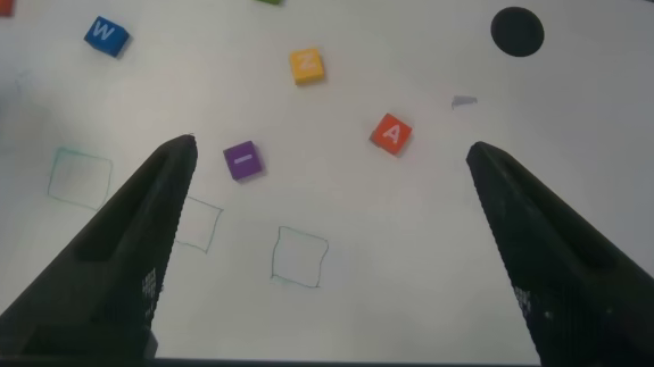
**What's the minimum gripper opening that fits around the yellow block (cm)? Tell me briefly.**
The true width of the yellow block is 3.2 centimetres.

